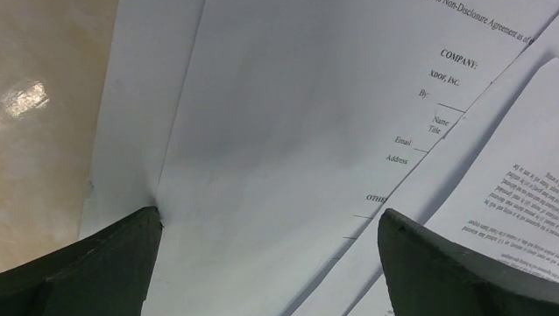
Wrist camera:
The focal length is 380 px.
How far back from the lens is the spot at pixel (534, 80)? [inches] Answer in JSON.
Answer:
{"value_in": 7.0}
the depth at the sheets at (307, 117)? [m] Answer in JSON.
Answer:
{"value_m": 0.150}
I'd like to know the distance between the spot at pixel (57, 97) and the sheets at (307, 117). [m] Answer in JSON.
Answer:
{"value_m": 0.088}
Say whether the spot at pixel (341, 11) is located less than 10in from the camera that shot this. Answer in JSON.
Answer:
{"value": true}
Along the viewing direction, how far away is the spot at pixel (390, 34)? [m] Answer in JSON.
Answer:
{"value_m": 0.146}
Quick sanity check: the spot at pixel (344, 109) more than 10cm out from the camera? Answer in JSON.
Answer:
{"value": true}
